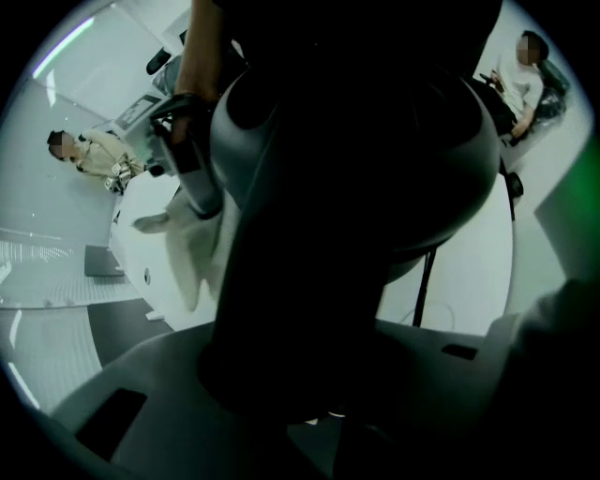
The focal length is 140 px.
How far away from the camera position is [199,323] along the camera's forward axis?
284 millimetres

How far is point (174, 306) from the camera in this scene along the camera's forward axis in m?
0.32
